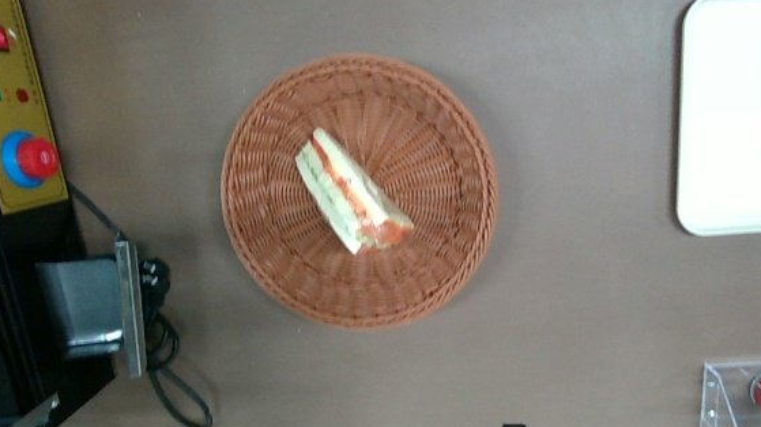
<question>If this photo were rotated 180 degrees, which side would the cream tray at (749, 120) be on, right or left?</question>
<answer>left</answer>
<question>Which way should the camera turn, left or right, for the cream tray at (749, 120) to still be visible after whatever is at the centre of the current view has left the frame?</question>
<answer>right</answer>
